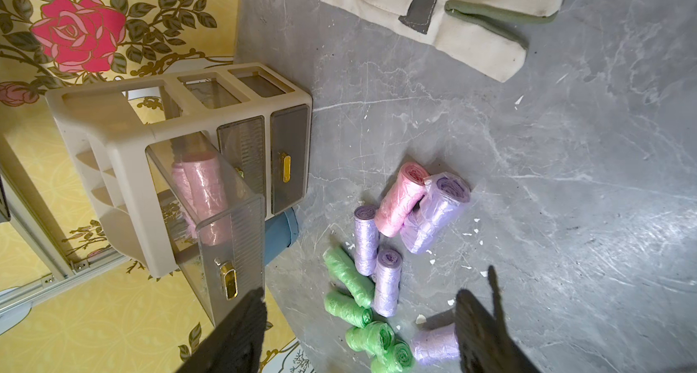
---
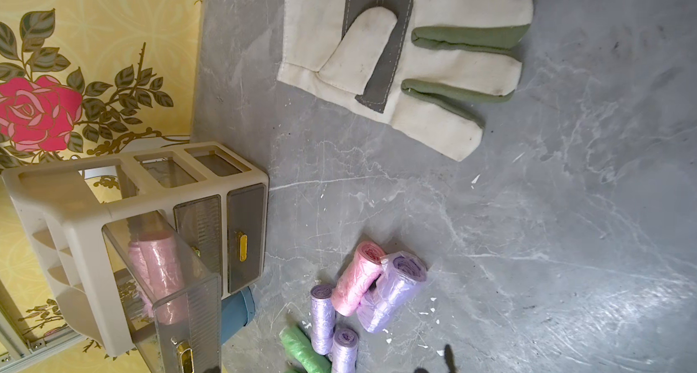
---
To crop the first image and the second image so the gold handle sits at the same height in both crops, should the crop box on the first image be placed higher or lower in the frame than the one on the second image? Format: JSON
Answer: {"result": "higher"}
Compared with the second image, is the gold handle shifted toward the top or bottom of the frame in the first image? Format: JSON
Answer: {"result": "top"}
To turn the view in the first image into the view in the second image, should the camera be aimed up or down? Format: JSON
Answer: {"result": "up"}
